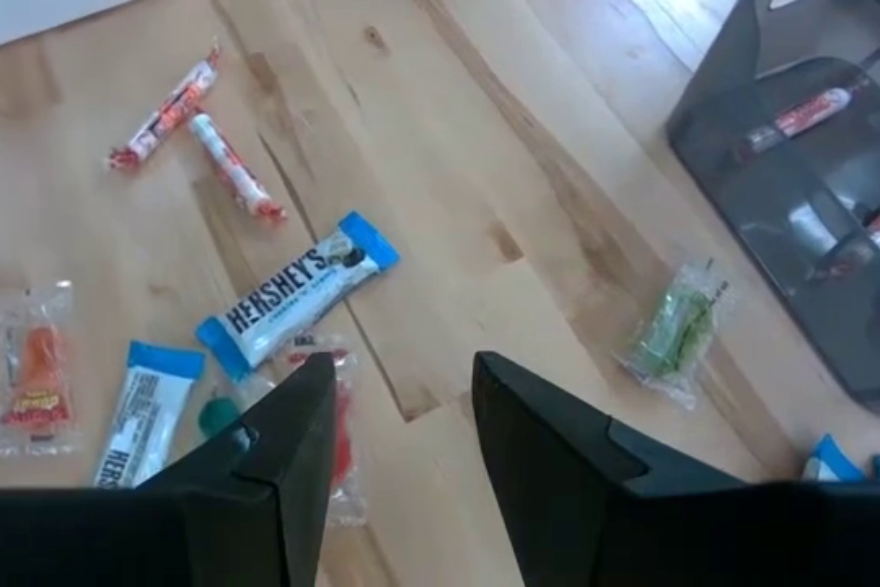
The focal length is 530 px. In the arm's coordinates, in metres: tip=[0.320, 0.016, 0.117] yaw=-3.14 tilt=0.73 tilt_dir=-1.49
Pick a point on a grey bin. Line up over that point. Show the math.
Grey bin: at (810, 180)
Going straight down, the gripper lands at: (412, 439)
Error right in the picture ≈ 0.159 m
Error up in the picture ≈ 0.094 m
Picture right, in the arm's axes = (cos(yaw), sin(yaw)) = (cos(-3.14), sin(-3.14)) = (-1.000, -0.002)
Picture up, in the arm's axes = (-sin(yaw), cos(yaw)) = (0.002, -1.000)
Move = error right × picture right + error up × picture up = 0.159 × (-1.000, -0.002) + 0.094 × (0.002, -1.000) = (-0.159, -0.094) m
New position = tip + move = (0.320, 0.016) + (-0.159, -0.094) = (0.161, -0.078) m
Length of the move = √((-0.159)² + (-0.094)²) = 0.185 m
Lined up before the move (within 0.02 m)? 0.185 ≥ 0.02, so no
